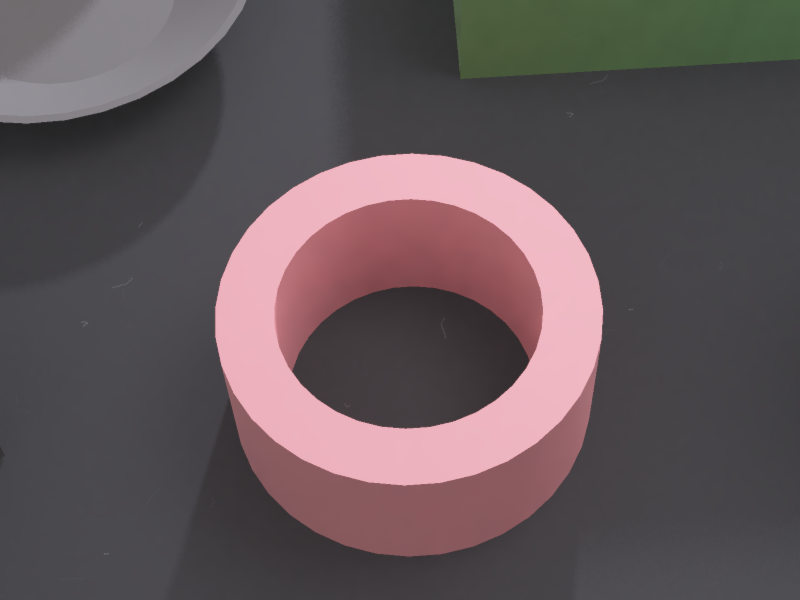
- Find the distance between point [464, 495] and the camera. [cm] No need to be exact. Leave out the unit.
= 43
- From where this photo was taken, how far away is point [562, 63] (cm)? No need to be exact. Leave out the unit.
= 55
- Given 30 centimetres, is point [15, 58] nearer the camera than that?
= No
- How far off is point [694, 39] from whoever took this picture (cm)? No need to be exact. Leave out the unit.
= 54
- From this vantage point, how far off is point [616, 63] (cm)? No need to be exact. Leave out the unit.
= 55
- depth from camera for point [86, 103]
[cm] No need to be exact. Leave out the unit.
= 53
